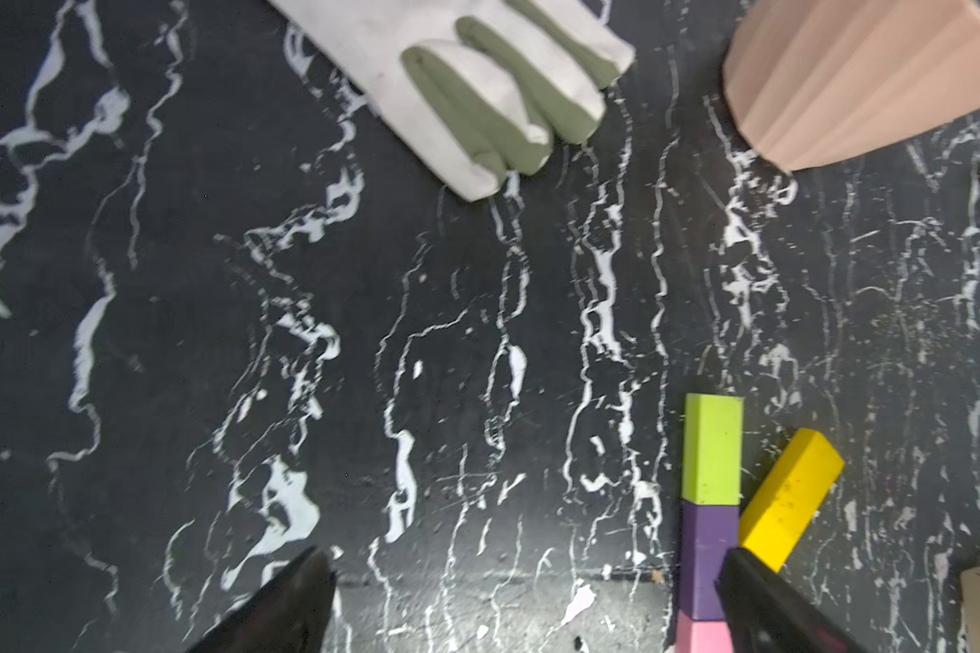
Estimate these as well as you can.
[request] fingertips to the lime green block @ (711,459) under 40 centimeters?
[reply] yes
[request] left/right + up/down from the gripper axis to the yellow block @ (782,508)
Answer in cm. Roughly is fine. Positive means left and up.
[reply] (-15, -11)
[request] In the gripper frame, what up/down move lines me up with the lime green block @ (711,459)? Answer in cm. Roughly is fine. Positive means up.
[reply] -7
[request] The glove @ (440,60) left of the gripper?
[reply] yes
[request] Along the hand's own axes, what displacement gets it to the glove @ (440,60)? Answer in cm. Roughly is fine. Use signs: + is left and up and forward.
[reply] (5, 12, 20)
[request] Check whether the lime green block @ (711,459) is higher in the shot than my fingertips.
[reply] yes
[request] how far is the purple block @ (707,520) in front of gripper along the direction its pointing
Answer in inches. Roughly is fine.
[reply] 4
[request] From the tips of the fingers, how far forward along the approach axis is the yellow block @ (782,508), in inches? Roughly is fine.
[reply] 5
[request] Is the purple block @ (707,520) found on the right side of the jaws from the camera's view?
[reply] yes
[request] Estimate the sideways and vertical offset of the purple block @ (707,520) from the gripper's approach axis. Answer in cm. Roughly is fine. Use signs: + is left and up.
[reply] (-10, -10)
